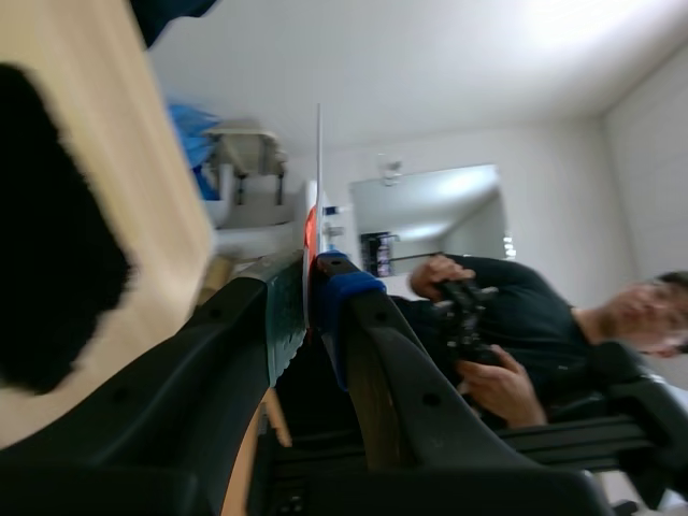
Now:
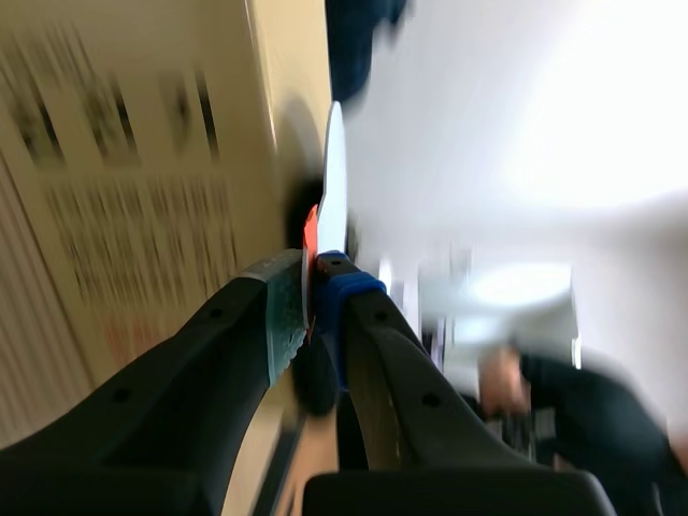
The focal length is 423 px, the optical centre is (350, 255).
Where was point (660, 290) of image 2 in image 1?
[578, 168]
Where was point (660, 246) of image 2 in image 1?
[574, 125]
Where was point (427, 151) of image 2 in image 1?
[330, 61]
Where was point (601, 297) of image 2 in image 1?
[526, 184]
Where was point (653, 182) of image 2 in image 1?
[559, 60]
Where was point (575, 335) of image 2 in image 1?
[506, 225]
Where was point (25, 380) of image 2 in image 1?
out of view
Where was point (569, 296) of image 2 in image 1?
[496, 187]
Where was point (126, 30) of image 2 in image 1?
out of view
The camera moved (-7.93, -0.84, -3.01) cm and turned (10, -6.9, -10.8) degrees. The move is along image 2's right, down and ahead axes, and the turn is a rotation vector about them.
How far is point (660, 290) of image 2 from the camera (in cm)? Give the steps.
In image 1: (578, 168)
Lens distortion: small
With the camera's turn undone = (578, 168) rotated by (-10, 6.9, 10.8) degrees = (651, 291)
Parallax in x = 651 − 660 = -9 px, too small to triangulate
Depth by eye ≈ 219.6 cm
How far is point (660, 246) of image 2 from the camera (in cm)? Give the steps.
In image 1: (574, 125)
Lens distortion: small
With the camera's turn undone = (574, 125) rotated by (-10, 6.9, 10.8) degrees = (651, 246)
Parallax in x = 651 − 660 = -9 px, too small to triangulate
Depth by eye ≈ 226.0 cm
